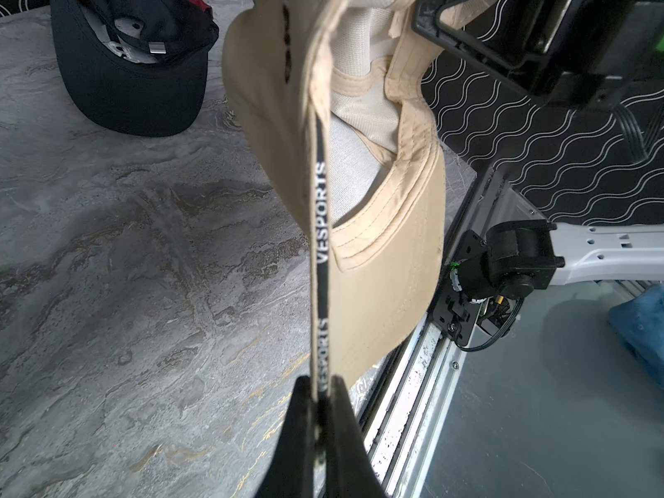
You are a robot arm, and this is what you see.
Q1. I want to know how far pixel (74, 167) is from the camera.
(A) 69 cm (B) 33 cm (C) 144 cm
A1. (B) 33 cm

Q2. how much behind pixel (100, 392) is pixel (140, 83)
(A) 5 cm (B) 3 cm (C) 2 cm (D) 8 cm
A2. (A) 5 cm

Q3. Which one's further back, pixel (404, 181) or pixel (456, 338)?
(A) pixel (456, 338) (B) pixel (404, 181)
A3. (A) pixel (456, 338)

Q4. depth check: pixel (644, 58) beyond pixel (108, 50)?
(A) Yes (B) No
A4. (B) No

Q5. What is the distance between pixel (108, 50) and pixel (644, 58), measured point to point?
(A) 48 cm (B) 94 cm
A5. (A) 48 cm

